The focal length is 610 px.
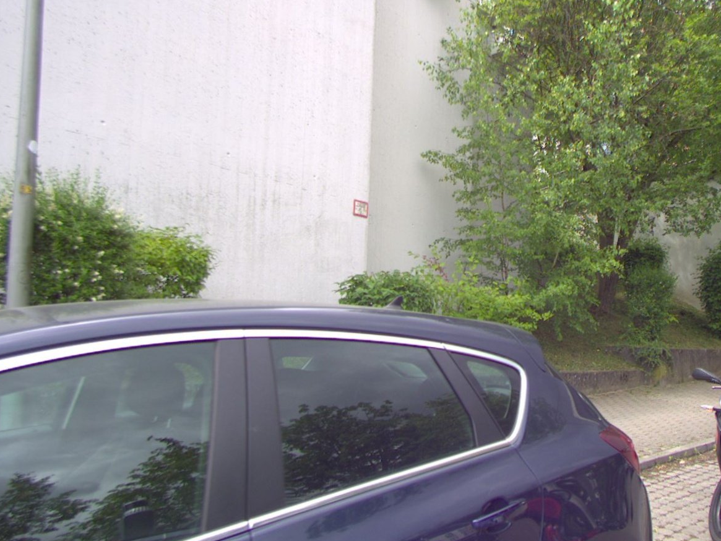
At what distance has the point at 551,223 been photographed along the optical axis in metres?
9.81

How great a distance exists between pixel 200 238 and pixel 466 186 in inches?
252

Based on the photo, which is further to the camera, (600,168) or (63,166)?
(600,168)

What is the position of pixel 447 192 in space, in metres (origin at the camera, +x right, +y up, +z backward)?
(1.67, 1.41, -11.63)

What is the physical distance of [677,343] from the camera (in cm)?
1109

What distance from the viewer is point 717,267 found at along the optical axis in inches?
540

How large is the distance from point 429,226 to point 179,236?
20.3ft

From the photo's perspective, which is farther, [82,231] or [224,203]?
[224,203]

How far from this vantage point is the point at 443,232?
11512 millimetres

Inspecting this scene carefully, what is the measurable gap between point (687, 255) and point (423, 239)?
1053cm

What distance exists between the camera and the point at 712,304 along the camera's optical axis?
1400cm

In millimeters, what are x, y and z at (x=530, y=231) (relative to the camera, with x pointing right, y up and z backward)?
(2732, 610, -9656)

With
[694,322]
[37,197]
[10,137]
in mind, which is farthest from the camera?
[694,322]

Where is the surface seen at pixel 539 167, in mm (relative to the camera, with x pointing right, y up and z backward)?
(2770, 1530, -9276)

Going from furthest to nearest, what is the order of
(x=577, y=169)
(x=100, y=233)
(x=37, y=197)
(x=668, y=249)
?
(x=668, y=249), (x=577, y=169), (x=100, y=233), (x=37, y=197)

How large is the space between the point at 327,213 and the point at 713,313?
10718 mm

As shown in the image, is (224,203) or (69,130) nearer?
(69,130)

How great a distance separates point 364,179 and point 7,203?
628 cm

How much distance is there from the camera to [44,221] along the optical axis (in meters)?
4.70

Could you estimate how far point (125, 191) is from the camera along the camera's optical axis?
6552 millimetres

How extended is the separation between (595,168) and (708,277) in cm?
565

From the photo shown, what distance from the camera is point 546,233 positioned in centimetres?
1005

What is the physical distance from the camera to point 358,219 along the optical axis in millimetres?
8517
